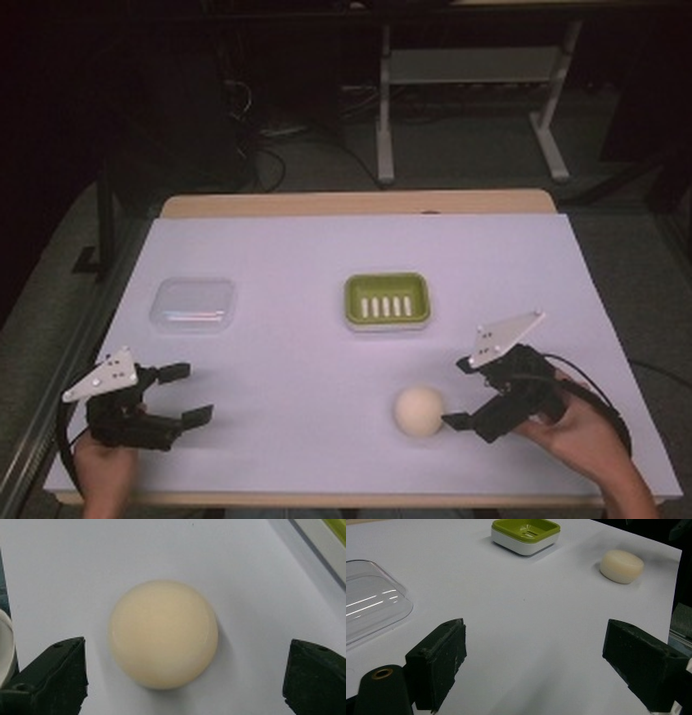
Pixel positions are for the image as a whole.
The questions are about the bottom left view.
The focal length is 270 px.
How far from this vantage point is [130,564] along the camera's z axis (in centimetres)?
21.1

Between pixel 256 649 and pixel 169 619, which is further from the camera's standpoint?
pixel 256 649

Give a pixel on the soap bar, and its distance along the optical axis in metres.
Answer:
(164, 632), 0.146 metres

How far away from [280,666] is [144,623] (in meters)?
0.095

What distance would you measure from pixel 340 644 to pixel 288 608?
41mm

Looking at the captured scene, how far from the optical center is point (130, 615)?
0.502 feet

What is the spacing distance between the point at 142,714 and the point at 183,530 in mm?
150

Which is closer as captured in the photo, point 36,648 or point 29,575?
point 36,648

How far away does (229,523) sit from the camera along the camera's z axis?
22.8 cm

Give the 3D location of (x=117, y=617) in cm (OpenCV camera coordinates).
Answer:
(-3.3, 0.0, 15.6)

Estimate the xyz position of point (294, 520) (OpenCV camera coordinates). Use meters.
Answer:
(0.099, -0.079, 0.228)

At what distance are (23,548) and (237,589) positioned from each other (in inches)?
7.06

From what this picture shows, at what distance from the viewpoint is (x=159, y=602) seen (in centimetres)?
15.6

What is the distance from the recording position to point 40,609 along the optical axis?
195mm

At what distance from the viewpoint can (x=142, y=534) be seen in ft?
0.736

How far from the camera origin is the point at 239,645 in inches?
7.14

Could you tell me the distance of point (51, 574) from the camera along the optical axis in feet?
0.684

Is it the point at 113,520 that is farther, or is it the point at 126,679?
the point at 113,520
